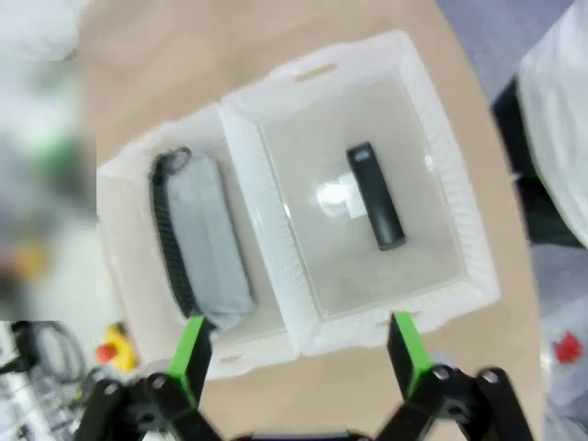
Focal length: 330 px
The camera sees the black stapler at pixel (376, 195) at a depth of 0.339 metres.
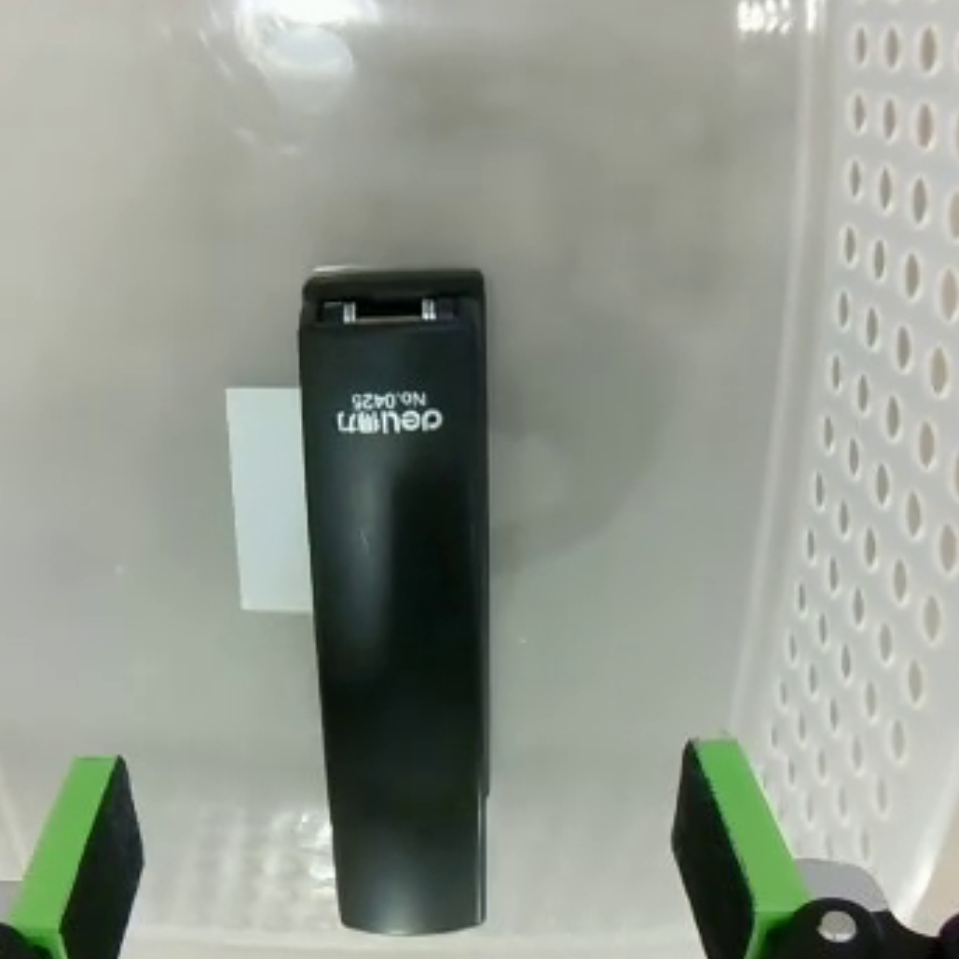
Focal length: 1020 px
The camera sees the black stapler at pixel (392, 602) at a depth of 0.158 metres.
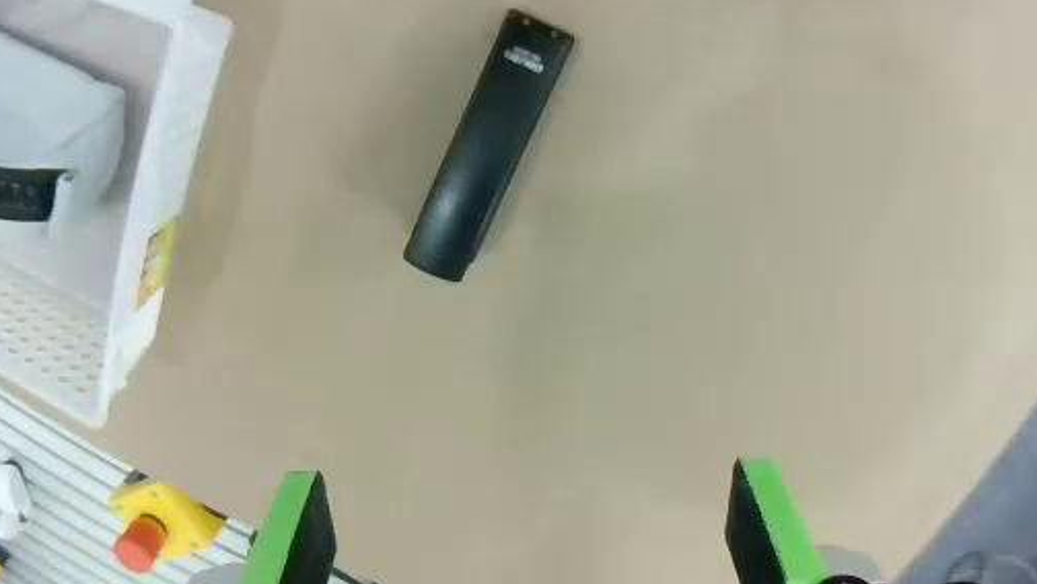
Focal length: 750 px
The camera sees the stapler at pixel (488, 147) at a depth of 0.296 metres.
